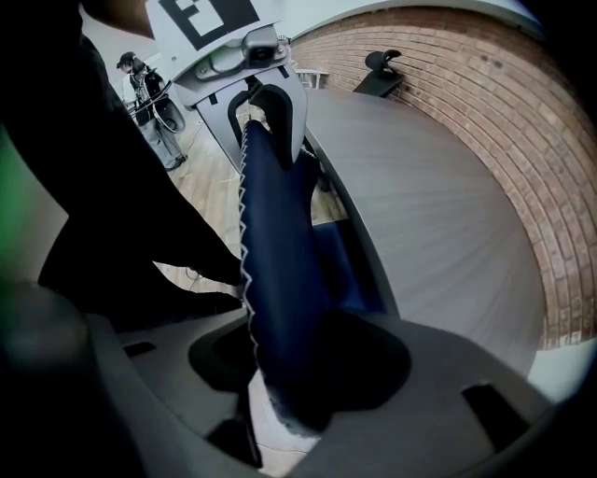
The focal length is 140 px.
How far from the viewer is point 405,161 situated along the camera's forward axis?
0.195 meters

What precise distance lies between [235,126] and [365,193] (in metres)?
0.163

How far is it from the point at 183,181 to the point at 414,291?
1.901 m

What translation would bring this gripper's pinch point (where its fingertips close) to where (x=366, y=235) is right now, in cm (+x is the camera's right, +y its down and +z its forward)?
(7.8, -5.3, 3.0)

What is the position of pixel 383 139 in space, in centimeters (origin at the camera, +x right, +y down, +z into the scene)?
(17.6, -19.6, 22.8)

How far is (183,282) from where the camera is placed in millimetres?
837

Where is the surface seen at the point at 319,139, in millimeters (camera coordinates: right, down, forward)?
(37, -165, 213)

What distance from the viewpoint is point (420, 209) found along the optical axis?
0.485 ft

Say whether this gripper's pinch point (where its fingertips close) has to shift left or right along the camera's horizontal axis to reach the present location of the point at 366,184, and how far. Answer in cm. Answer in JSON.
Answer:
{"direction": "right", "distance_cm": 9.4}

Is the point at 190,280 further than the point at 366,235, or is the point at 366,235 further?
the point at 190,280

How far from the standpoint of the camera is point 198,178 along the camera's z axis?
4.093 feet

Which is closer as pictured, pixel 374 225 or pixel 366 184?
pixel 374 225

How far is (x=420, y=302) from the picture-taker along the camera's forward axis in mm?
100

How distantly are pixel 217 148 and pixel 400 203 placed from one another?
2.078m

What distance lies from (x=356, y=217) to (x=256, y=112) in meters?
3.155

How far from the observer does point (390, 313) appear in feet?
0.357

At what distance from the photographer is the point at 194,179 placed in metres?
1.247

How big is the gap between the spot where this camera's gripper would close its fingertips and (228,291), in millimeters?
919

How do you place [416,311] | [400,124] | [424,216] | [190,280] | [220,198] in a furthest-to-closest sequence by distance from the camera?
[220,198] > [190,280] > [400,124] > [424,216] > [416,311]

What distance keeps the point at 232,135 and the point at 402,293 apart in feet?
0.724

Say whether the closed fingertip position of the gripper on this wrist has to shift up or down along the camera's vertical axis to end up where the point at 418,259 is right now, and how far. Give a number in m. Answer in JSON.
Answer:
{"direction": "up", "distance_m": 0.028}

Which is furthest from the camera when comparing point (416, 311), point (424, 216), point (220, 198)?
point (220, 198)

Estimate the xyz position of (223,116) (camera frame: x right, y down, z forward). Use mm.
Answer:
(-70, -113, 100)

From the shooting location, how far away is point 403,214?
14.4 cm

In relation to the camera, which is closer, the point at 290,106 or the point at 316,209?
the point at 290,106

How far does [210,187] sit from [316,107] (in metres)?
1.256

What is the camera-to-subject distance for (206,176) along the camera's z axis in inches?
49.42
